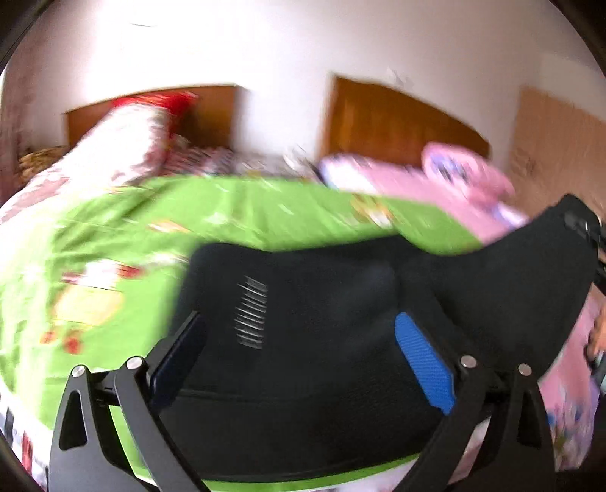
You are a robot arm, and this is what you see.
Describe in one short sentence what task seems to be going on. A black garment laid on a bed seems to be getting folded or straightened.
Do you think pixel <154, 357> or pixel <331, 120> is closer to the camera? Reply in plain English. Pixel <154, 357> is closer.
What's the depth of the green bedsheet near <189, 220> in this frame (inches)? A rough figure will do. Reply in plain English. Depth: 14in.
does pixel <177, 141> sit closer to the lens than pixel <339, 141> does yes
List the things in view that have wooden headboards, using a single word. Beds
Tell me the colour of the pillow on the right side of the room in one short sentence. The pillow is pink.
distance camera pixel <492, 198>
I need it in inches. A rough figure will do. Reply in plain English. That's 48in.
